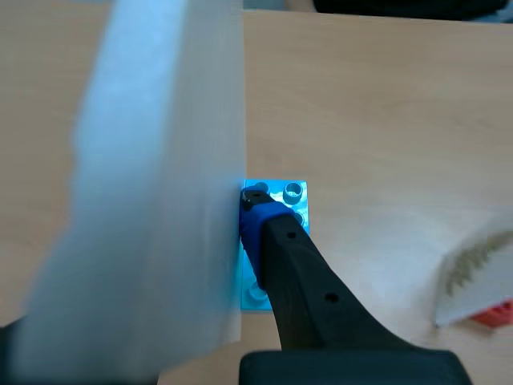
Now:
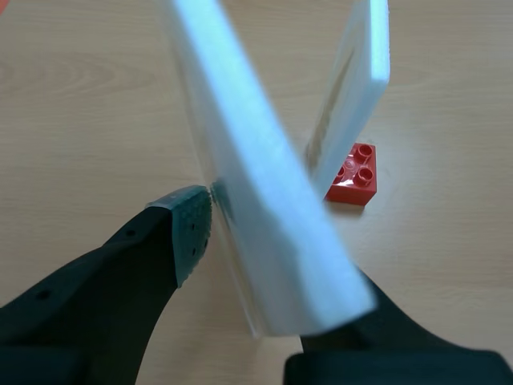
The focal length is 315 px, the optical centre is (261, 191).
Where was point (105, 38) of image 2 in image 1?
[273, 130]
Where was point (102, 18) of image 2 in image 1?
[272, 111]
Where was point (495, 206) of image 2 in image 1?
out of view
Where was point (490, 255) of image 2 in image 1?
out of view
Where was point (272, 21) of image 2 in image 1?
[414, 134]
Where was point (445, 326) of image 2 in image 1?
out of view
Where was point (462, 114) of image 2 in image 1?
out of view
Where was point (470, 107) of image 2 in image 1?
out of view
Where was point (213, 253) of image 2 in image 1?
hidden
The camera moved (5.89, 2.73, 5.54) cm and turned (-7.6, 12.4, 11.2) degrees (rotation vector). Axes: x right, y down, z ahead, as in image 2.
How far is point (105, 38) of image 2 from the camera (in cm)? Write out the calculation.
Match in image 1: (273, 130)
Lens distortion: small
With the camera's turn undone = (273, 130) rotated by (7.6, -12.4, -11.2) degrees = (187, 89)
Shift in x = 187 - 105 = 82 px
Pixels from centre = 187 - 261 = -74 px
Depth = (focal length × move right - pixels from centre × move ahead) / shift = (315 × 5.89 - (-74) × 5.54) / 82 = (1855.35 - (-409.96)) / 82 = 2265.31 / 82 = 27.6 cm
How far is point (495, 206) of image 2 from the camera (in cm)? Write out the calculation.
Match in image 1: out of view, so can't triangulate
Depth by eye ≈ 20.1 cm
